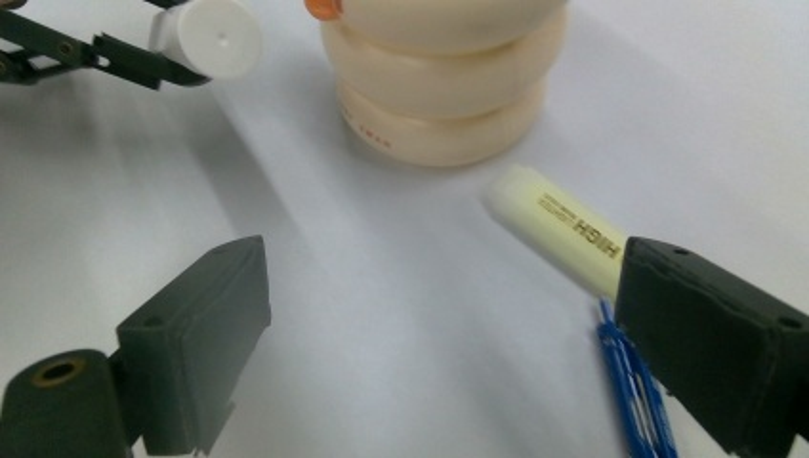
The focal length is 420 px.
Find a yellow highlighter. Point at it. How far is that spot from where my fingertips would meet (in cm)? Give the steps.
Where the fingertips would meet: at (436, 252), depth ≈ 11.2 cm
Yellow highlighter: at (558, 228), depth ≈ 16.9 cm
Forward = object depth - fingertip depth = 16.9 - 11.2 = 5.7 cm
Right of the fingertips ≈ 5.4 cm
Down from the fingertips ≈ -0.7 cm
Straight-line distance = √(forward² + right² + down²) = √(5.7² + 5.4² + (-0.7)²) = 7.9 cm
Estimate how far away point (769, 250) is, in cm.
17.4
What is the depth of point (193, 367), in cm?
6.4
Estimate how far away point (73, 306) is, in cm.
17.6
